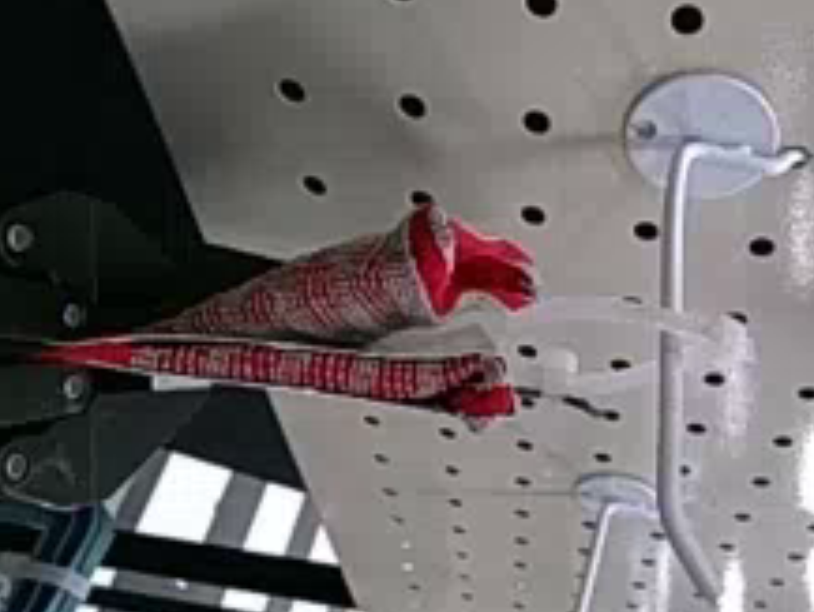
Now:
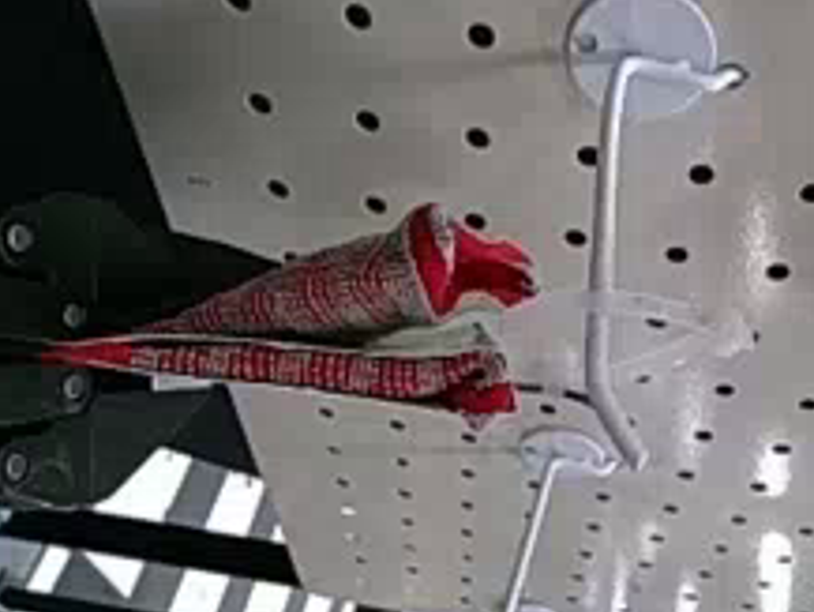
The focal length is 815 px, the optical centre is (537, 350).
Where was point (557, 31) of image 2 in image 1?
[615, 118]
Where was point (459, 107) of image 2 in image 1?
[515, 187]
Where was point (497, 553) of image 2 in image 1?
[550, 583]
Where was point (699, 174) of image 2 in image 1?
[760, 247]
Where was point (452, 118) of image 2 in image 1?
[507, 197]
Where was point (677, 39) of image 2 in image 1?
[738, 125]
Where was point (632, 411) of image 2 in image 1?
[686, 459]
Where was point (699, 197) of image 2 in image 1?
[759, 267]
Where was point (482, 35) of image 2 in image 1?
[537, 122]
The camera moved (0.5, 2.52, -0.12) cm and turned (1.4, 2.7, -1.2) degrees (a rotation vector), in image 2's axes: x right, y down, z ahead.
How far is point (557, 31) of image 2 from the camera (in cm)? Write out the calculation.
Match in image 1: (615, 118)
Lens distortion: small
Corrected for the turn = (615, 118) rotated by (-1.4, -2.7, 1.2) degrees = (581, 141)
Disparity in y = 141 - 31 = 110 px
Pixels from centre = 141 - 350 = -209 px
Depth = (focal length * move down - pixels from centre * move ahead) / disparity = (815 * 2.52 - (-209) * (-0.12)) / 110 = (2053.8 - 25.08) / 110 = 2028.72 / 110 = 18.4 cm
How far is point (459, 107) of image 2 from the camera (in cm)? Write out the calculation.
Match in image 1: (515, 187)
Lens distortion: small
Corrected for the turn = (515, 187) rotated by (-1.4, -2.7, 1.2) degrees = (480, 206)
Disparity in y = 206 - 107 = 99 px
Pixels from centre = 206 - 350 = -144 px
Depth = (focal length * move down - pixels from centre * move ahead) / disparity = (815 * 2.52 - (-144) * (-0.12)) / 99 = (2053.8 - 17.28) / 99 = 2036.52 / 99 = 20.6 cm
